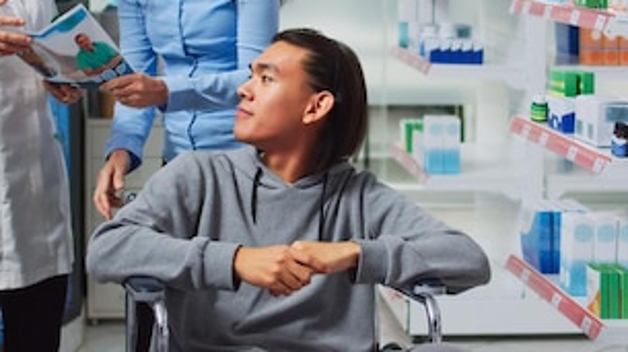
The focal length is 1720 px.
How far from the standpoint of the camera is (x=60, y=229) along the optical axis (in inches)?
145

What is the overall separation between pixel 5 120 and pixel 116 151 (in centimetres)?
29

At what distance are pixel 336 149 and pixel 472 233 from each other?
4.37m

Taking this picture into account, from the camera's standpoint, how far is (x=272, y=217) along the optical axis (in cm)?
324

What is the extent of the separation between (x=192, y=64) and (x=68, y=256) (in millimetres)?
505

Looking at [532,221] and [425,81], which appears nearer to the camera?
[532,221]

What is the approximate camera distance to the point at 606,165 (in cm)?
432

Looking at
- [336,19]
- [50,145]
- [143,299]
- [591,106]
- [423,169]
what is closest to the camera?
[143,299]

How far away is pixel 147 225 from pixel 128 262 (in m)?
0.13

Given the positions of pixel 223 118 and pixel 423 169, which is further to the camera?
pixel 423 169

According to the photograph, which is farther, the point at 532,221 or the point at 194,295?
the point at 532,221

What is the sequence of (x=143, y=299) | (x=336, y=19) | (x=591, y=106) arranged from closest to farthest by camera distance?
1. (x=143, y=299)
2. (x=591, y=106)
3. (x=336, y=19)

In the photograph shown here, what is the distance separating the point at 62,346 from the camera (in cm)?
592

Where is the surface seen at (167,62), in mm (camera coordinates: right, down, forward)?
(-330, -255, 3864)

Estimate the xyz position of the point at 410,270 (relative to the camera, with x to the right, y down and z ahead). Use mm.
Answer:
(171, 167, 3057)

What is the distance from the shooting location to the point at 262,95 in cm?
321

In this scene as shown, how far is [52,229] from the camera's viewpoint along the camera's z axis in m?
3.66

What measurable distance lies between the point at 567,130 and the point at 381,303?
7.37ft

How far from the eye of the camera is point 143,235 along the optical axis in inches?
121

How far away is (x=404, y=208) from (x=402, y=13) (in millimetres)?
3848

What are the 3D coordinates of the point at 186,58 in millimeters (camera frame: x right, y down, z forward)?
(-284, -261, 3815)

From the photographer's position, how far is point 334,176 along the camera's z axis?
3.30m

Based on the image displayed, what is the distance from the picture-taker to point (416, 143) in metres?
6.68
